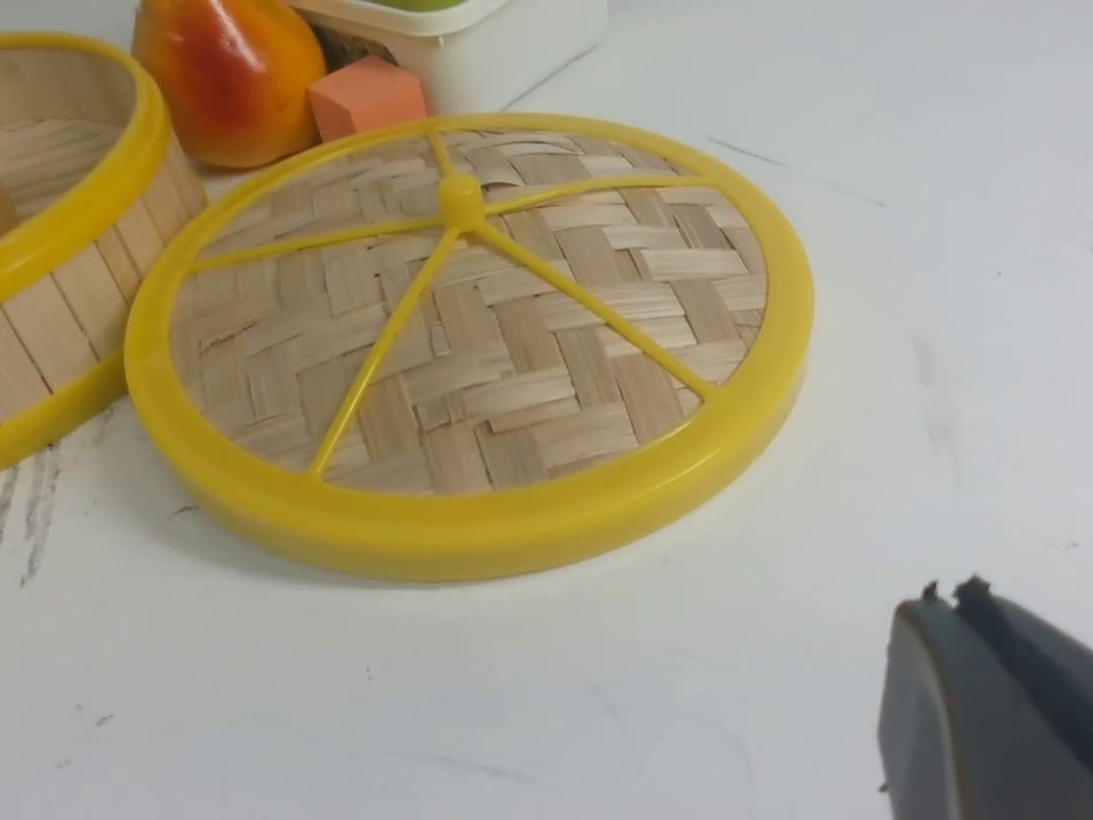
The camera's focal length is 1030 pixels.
Input: From this vantage point, how far off is the lid at (473, 343) in cm? Format: JSON
Output: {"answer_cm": 29.8}
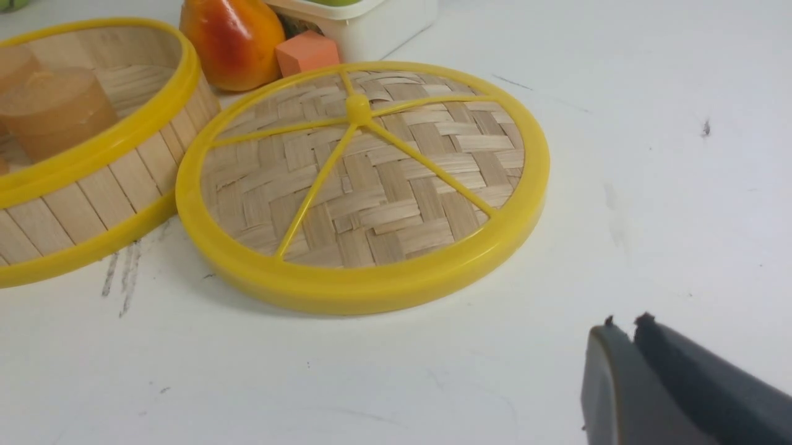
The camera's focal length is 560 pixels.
Input: From this vantage point, how far off is the lid at (365, 185) in cm? Format: JSON
Output: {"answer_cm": 29.9}
